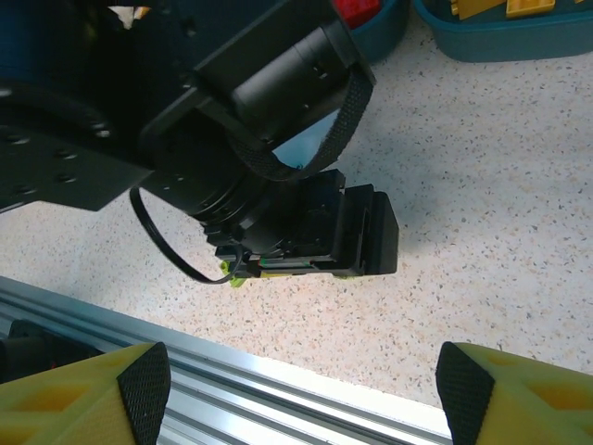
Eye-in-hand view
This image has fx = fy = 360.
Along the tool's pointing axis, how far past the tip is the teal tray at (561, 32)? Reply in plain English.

It's 0.209 m.

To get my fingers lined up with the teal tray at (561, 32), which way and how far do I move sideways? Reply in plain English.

0.176 m to the right.

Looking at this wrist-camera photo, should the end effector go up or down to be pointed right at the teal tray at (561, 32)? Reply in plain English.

Head up to aim at the teal tray at (561, 32).

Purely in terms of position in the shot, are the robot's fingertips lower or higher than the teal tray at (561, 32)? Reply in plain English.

In the shot, the robot's fingertips appear lower than the teal tray at (561, 32).

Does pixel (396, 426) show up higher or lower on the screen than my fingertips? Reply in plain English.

In the camera image, pixel (396, 426) appears lower than the fingertips.

